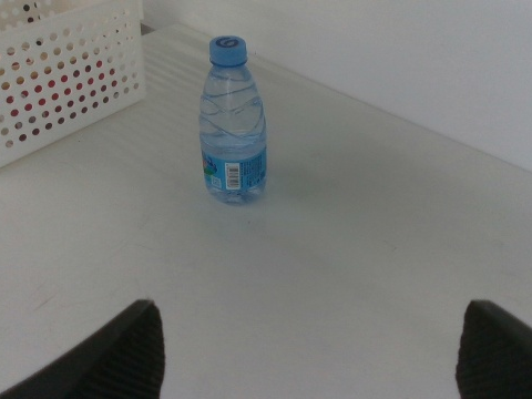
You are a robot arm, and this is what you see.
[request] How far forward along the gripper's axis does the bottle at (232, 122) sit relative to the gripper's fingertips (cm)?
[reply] 35.1
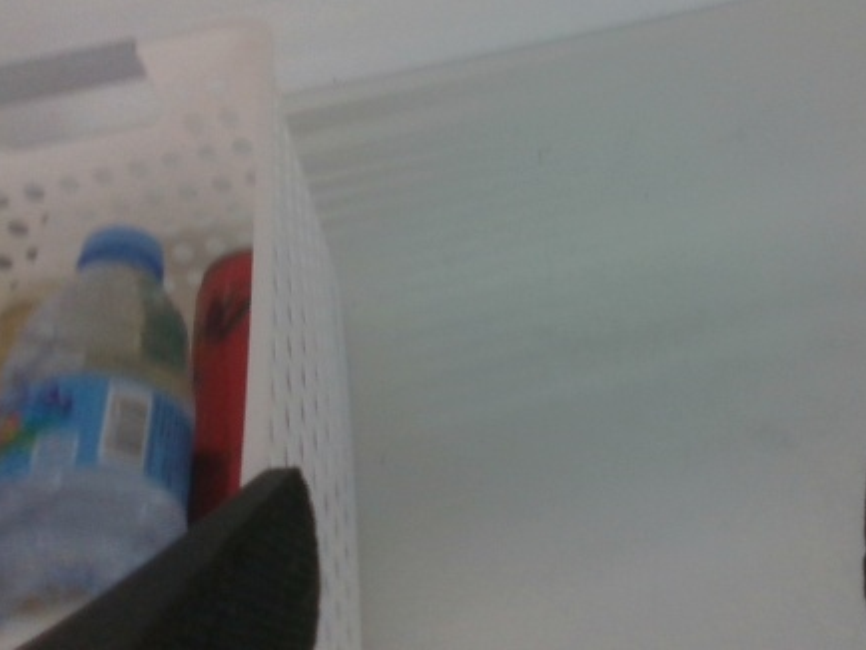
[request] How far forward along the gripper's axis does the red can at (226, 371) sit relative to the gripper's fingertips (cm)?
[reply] 21.8
